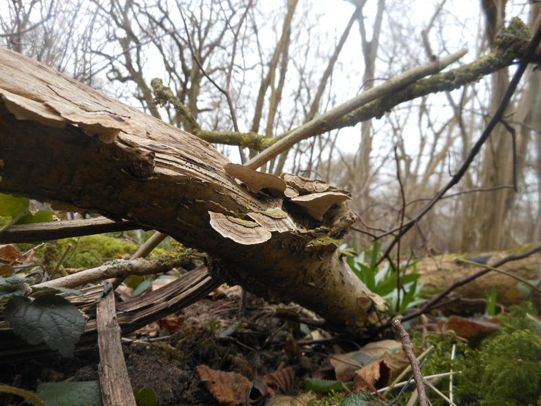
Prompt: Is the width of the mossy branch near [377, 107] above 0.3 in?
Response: yes

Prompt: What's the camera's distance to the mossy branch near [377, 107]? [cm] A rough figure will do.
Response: 41

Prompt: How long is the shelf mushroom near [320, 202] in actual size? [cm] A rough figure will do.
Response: 4

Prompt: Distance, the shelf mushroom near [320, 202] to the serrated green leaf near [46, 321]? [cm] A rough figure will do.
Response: 19

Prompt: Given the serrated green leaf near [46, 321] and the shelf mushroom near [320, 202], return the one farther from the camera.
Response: shelf mushroom

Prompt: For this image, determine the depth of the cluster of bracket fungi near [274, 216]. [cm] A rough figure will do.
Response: 24

